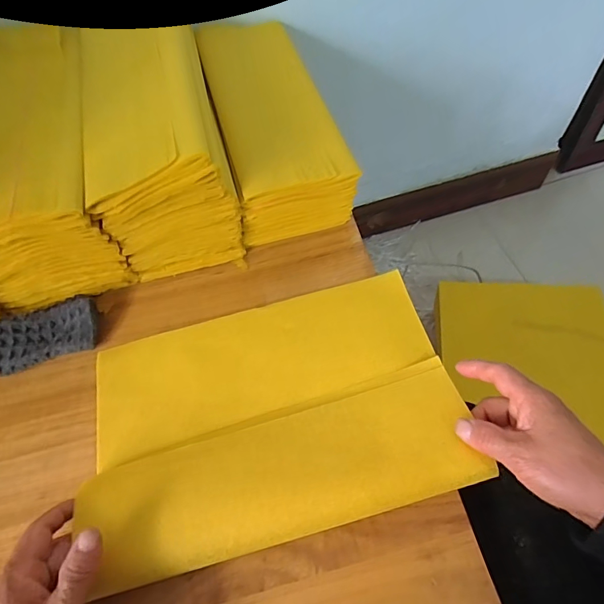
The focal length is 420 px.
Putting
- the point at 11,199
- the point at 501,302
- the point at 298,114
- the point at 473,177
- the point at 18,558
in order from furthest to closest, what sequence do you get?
the point at 473,177, the point at 501,302, the point at 298,114, the point at 11,199, the point at 18,558

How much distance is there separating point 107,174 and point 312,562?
1.183ft

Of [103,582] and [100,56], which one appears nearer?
[103,582]

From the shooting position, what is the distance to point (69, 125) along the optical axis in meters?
0.42

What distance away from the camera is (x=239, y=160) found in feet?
1.42

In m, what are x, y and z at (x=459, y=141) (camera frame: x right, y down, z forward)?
(0.335, -0.343, 0.903)

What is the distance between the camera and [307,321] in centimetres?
42.1

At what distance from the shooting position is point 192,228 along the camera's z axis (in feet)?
1.40

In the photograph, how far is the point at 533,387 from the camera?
31.4 cm

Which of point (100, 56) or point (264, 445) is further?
point (100, 56)

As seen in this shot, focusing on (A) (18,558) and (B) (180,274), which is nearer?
(A) (18,558)

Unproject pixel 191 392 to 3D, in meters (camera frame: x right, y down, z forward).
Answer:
(-0.103, 0.084, 0.395)

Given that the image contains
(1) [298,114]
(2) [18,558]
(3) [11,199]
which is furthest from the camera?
(1) [298,114]

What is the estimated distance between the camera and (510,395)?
12.80 inches

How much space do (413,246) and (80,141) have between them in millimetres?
772

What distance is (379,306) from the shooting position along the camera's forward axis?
41.9cm

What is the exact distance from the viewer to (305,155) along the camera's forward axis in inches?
16.98

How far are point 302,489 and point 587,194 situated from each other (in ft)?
3.95

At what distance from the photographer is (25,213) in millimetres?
360

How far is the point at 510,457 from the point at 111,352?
1.197ft

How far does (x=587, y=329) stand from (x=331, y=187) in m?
0.57

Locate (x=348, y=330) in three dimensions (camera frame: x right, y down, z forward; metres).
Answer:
(0.045, 0.027, 0.413)

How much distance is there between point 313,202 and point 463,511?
1.030ft
